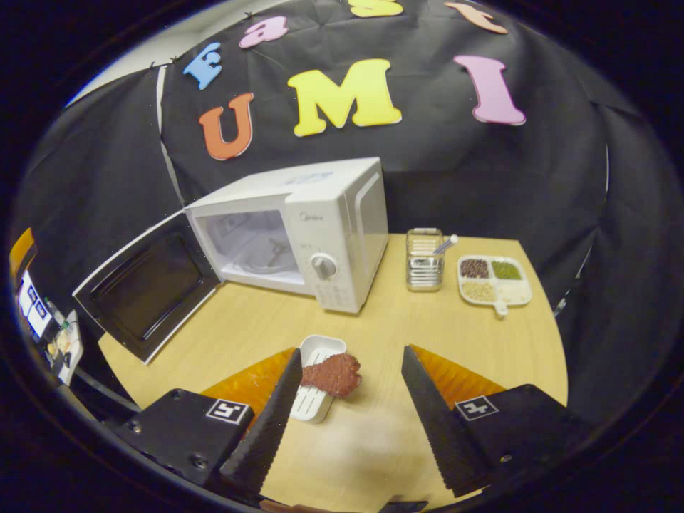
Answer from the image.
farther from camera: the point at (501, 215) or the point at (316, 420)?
the point at (501, 215)
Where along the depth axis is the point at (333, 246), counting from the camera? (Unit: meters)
0.31 m
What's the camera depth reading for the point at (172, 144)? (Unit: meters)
0.74 m
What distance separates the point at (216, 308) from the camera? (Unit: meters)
0.48 m
